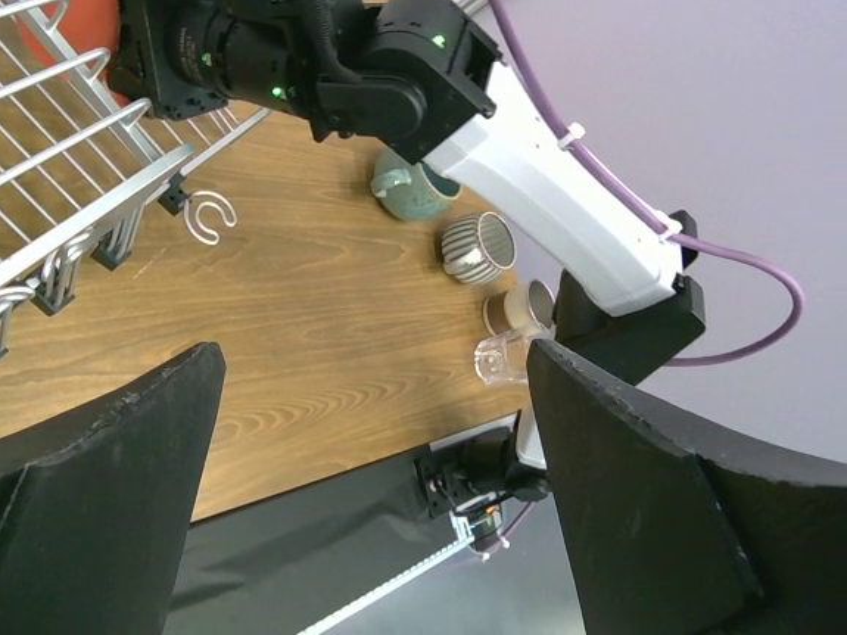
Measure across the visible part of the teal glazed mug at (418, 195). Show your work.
Physical size ≈ 10.4 cm
Edges: (374, 169), (444, 210)
Apparent size = sqrt((444 - 374)^2 + (210 - 169)^2) = 81 px
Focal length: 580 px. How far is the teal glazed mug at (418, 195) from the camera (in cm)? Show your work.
Distance = focal length * physical size / apparent size = 580 * 10.4 / 81 = 74.5 cm
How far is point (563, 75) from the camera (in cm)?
97.0
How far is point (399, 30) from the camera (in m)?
0.292
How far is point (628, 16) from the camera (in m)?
0.893
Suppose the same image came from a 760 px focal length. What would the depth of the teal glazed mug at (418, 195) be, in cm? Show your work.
Distance = focal length * physical size / apparent size = 760 * 10.4 / 81 = 97.6 cm
